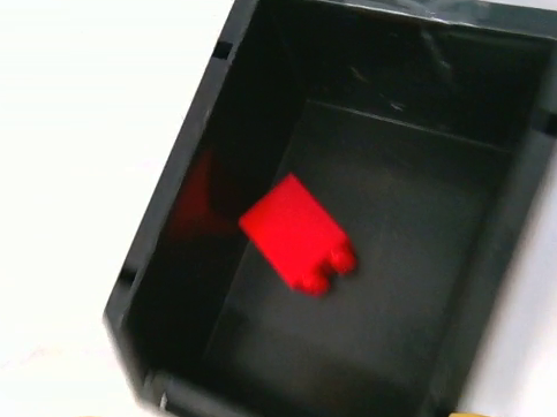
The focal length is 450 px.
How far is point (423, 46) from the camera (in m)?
0.164
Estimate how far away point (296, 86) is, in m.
0.224
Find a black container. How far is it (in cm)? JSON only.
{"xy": [415, 107], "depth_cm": 20.7}
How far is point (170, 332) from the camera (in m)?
0.195
